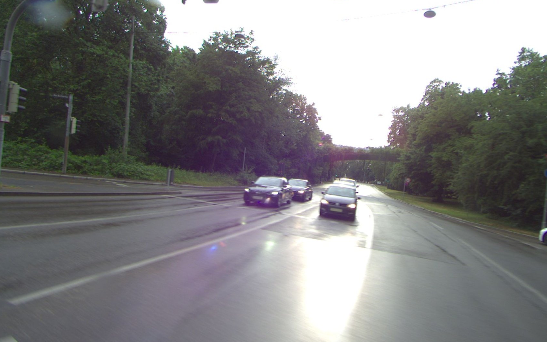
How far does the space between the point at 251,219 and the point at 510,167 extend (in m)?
18.9

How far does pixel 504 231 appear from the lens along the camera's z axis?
18802mm

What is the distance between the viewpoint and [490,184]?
79.8ft

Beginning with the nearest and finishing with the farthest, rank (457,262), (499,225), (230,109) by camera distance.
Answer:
(457,262), (499,225), (230,109)

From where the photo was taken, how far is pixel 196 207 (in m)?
12.4

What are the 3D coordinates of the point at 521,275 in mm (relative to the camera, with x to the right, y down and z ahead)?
(5754, 2327, 7115)

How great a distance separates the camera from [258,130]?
3934cm

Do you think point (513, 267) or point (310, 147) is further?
point (310, 147)

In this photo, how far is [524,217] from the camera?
70.3 feet

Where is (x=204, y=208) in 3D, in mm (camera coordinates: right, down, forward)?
(-2582, 1376, 12081)

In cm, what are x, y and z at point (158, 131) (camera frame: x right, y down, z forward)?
(-1362, -456, 3859)

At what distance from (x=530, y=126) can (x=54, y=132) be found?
106 feet

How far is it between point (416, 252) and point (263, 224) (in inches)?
180

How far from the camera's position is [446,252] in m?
9.18

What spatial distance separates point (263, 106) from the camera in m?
38.2

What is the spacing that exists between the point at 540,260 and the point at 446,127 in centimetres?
3342

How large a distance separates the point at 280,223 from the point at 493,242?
8975mm

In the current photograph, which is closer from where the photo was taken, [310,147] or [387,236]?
[387,236]

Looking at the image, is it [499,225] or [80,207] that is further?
[499,225]

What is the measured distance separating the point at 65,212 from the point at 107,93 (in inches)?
693

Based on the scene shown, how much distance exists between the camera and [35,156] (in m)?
19.2

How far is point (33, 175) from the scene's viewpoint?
678 inches

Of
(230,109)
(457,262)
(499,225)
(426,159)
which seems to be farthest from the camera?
(426,159)
